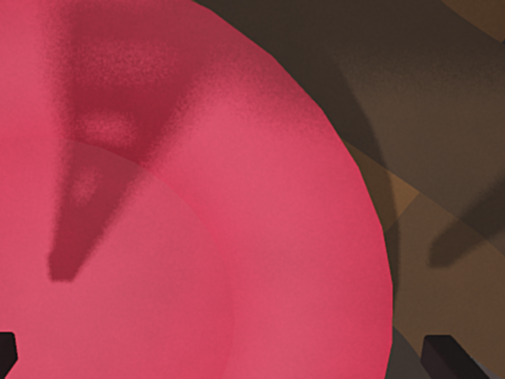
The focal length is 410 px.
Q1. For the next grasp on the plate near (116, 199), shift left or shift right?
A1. Left

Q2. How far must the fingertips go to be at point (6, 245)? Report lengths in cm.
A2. 6.3 cm

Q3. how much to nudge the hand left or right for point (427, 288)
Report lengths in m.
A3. Right by 0.060 m

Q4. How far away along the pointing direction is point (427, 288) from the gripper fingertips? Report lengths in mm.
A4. 24 mm

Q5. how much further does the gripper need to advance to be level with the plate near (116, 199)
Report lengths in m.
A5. 0.019 m

